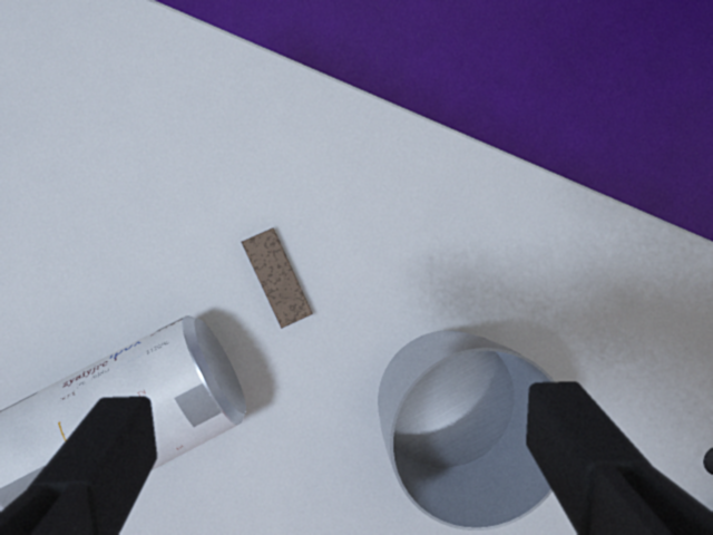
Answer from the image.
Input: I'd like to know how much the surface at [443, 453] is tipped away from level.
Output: Around 0°
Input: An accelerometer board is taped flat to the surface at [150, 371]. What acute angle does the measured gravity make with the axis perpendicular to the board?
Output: Around 33°
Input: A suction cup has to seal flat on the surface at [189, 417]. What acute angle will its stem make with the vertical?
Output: Around 20°
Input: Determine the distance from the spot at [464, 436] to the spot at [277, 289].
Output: Around 148mm
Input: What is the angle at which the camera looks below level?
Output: Around 82°
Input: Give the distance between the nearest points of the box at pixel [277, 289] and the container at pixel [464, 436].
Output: Around 56mm
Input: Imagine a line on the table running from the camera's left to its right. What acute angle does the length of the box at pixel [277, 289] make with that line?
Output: Around 66°
